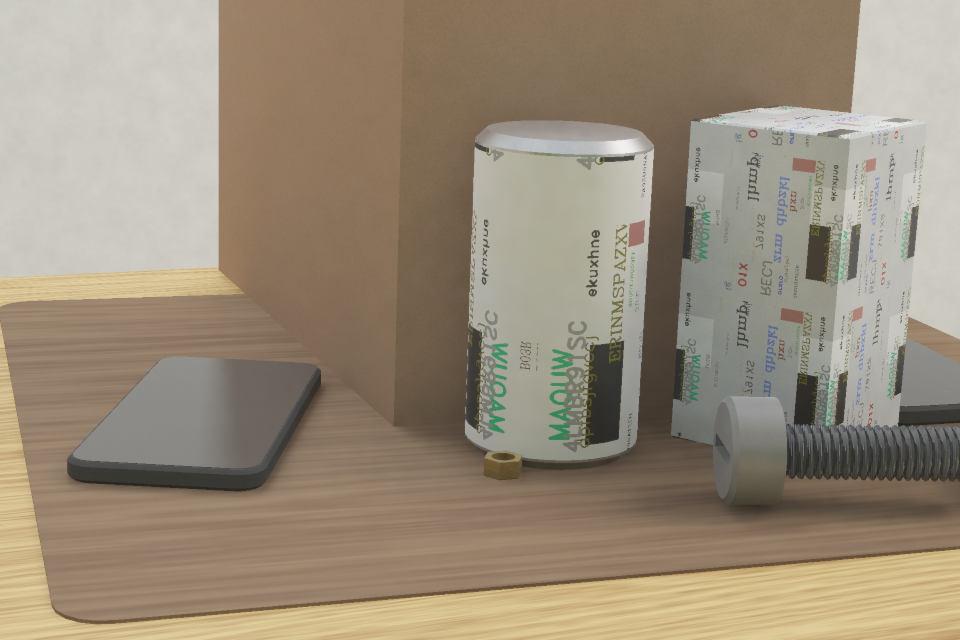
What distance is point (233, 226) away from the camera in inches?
36.29

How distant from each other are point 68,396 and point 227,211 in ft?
0.78

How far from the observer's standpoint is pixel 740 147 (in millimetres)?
649

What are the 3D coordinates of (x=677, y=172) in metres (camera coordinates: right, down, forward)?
(0.080, -0.060, 0.709)

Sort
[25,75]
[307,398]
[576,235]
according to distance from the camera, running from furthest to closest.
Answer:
[25,75] > [307,398] > [576,235]

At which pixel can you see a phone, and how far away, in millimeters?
(199, 425), 654 millimeters

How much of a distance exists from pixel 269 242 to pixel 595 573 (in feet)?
1.17

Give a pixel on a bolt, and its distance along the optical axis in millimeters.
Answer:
(784, 450), 594 millimeters

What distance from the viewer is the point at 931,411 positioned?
0.71 meters

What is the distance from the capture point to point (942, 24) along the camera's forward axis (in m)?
4.01

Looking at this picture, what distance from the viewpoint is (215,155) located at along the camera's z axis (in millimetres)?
4010

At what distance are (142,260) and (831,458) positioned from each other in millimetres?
3576

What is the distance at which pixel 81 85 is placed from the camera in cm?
395.9

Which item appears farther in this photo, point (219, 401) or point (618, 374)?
point (219, 401)

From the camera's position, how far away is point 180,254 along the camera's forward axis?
4.06 metres

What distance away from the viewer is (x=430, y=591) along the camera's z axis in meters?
0.53

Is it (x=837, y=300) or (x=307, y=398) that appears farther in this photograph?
(x=307, y=398)

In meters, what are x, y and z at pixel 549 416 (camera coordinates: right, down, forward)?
(0.025, 0.035, 0.635)

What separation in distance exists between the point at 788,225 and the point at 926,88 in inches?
140.17
